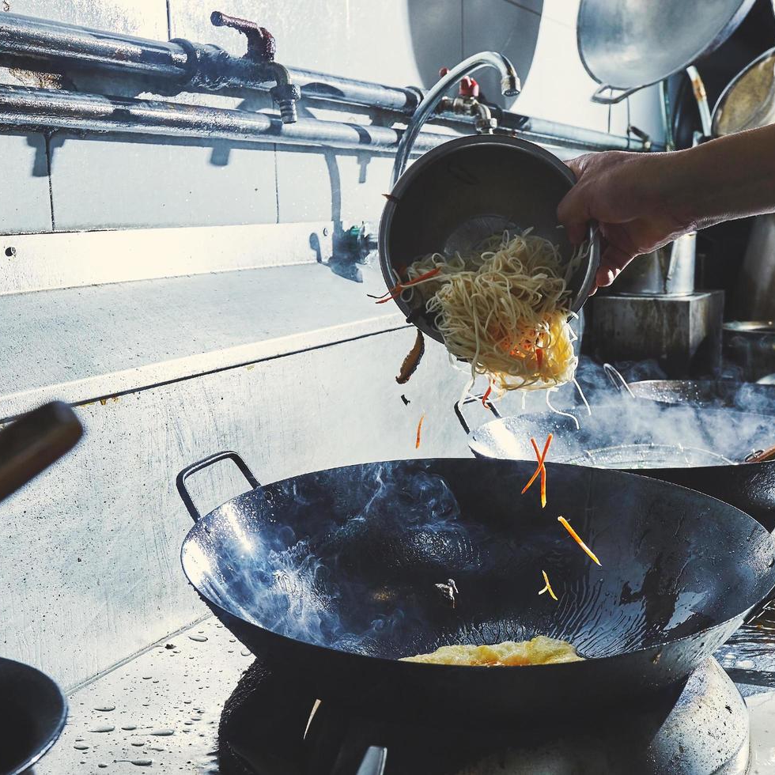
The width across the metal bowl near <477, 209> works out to 15.4 centimeters.
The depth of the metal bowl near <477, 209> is 87.2 centimeters.
